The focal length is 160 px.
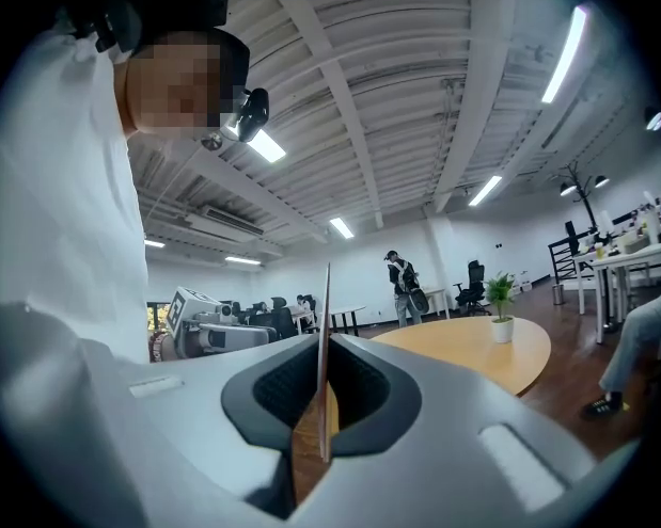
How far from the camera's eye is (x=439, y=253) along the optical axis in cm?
383.5

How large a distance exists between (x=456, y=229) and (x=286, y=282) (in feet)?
18.288

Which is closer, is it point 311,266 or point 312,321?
point 312,321

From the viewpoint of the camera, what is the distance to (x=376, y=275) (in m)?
4.513

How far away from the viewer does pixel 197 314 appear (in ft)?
0.670

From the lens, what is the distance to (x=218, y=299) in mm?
4828

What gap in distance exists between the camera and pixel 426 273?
4.003m

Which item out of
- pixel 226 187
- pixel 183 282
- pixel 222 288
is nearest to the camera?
pixel 226 187

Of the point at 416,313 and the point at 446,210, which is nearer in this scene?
the point at 416,313

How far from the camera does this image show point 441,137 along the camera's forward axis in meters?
1.814

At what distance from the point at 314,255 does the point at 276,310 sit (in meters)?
3.206

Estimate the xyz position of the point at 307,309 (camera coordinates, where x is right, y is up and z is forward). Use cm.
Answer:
(-66.2, -130.1, 447.1)

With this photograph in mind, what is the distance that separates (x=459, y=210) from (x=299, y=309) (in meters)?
5.267

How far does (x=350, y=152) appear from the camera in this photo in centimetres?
208.6

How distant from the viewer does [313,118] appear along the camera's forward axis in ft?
4.834

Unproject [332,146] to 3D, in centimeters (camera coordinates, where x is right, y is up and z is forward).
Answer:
(3.2, 163.9, 194.6)

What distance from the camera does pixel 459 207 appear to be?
12.334 feet

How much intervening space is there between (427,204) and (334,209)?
2.712 metres

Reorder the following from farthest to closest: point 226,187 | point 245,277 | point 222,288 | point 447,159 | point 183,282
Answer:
point 245,277, point 222,288, point 183,282, point 447,159, point 226,187

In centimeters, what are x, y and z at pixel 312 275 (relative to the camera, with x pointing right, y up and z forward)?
(-59.0, -38.3, 522.3)

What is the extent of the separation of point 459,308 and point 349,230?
330.7 cm

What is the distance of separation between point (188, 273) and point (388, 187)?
6.005 meters

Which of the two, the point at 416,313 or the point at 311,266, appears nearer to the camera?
the point at 416,313
